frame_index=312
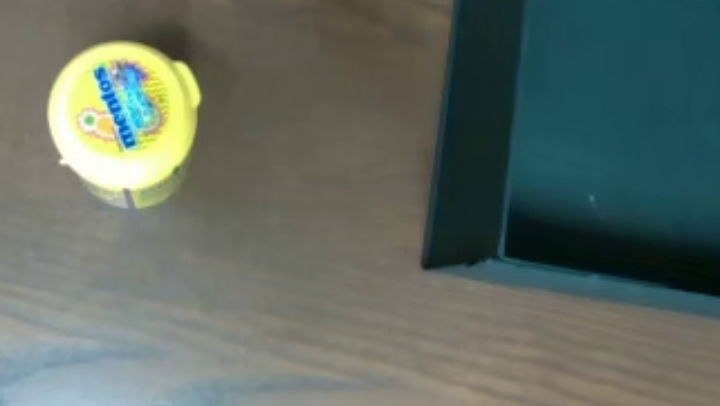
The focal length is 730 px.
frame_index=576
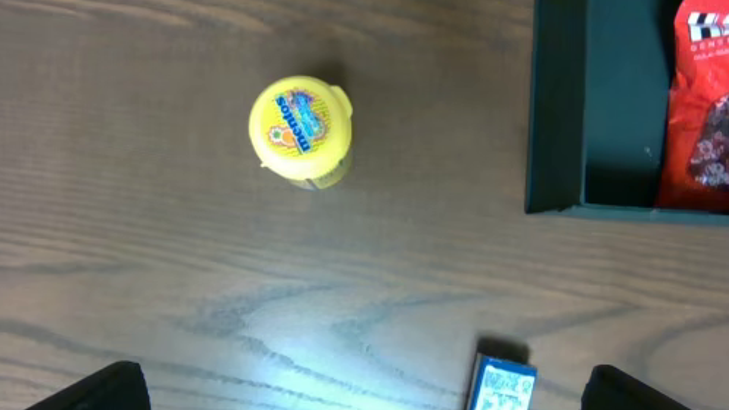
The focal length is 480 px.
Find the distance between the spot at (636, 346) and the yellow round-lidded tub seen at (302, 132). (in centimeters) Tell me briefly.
approx 28.3 centimeters

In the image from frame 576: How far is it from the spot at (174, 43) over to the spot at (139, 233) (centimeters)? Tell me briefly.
14.3 centimeters

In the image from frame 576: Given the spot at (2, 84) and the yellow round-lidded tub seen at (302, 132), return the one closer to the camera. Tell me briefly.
the yellow round-lidded tub seen at (302, 132)

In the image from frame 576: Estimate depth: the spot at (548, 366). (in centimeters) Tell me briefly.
Approximately 33.9 centimeters.

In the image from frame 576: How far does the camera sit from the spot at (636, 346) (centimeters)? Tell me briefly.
Estimated at 34.1 centimeters.

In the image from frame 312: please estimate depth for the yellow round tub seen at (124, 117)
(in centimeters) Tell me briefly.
Roughly 26.3 centimeters.

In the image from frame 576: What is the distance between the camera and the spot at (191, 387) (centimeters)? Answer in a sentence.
It's 33.7 centimeters away.

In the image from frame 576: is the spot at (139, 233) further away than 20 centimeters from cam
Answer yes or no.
yes

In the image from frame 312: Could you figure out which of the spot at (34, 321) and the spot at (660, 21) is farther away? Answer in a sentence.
The spot at (660, 21) is farther.

